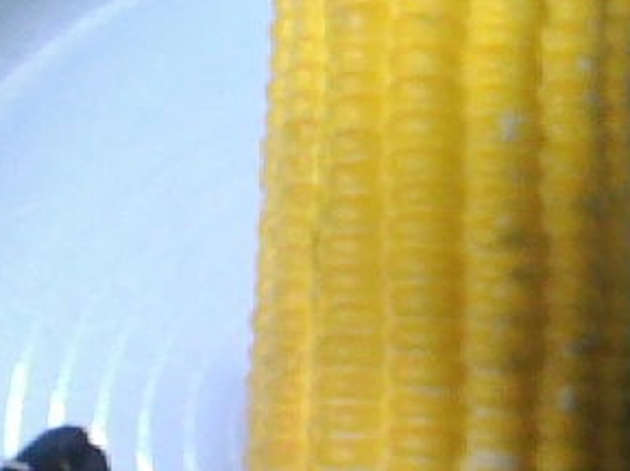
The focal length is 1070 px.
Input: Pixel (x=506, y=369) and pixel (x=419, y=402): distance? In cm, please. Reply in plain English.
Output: ~1.0 centimeters
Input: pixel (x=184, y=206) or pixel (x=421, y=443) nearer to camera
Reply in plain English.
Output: Looks like pixel (x=421, y=443).
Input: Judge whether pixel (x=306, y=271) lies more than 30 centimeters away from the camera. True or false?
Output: false
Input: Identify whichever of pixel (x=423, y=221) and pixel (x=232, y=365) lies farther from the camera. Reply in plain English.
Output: Pixel (x=232, y=365) is the more distant one.
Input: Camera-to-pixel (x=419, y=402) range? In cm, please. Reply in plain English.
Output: Somewhere near 11.1 centimeters.
